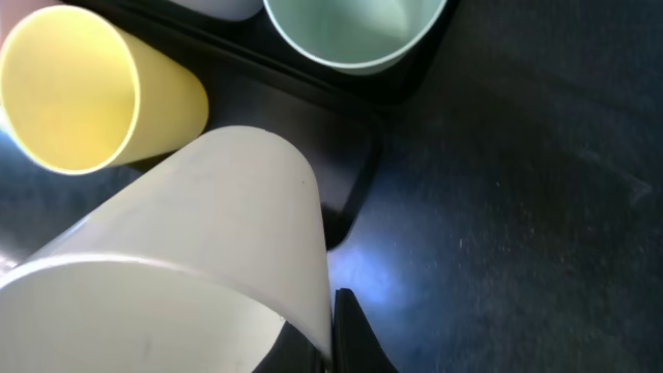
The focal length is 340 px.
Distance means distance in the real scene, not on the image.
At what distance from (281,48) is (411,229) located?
0.140m

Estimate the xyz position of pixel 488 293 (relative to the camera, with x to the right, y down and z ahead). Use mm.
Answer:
(102, 67, 216)

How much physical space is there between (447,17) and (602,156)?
12.1 cm

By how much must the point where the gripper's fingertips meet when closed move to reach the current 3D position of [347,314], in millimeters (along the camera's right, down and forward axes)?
(4, 0, -17)

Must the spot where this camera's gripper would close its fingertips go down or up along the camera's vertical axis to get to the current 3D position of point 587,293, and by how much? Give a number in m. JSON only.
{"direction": "down", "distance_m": 0.034}

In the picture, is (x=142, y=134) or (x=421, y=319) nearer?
(x=142, y=134)

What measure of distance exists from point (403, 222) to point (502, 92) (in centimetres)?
9.6

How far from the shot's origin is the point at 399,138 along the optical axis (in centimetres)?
20.8

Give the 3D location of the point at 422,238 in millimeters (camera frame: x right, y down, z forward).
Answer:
(59, 31, 217)

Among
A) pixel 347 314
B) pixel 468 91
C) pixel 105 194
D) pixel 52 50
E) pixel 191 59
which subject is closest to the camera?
pixel 347 314

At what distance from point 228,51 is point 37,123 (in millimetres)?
108

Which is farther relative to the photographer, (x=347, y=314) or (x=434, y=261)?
(x=434, y=261)

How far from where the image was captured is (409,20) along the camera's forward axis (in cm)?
19.3

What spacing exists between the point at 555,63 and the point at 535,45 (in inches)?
0.62

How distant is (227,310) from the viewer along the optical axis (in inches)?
4.29

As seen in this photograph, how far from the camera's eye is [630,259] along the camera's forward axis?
0.660ft

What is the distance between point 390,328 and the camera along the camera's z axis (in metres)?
0.229

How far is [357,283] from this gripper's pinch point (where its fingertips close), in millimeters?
134

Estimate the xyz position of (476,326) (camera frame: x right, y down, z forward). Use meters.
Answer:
(0.096, 0.090, 0.221)

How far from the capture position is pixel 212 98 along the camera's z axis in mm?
221

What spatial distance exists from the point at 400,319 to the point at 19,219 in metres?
0.295

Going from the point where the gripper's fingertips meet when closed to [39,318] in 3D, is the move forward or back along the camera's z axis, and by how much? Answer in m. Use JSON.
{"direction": "back", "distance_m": 0.022}

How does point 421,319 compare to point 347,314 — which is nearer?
point 347,314

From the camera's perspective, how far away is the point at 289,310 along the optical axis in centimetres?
6.4

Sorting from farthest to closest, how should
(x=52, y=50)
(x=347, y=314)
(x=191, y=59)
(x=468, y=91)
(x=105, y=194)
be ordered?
(x=105, y=194) > (x=191, y=59) > (x=468, y=91) > (x=52, y=50) > (x=347, y=314)

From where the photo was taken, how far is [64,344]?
82mm

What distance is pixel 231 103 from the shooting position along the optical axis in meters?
0.220
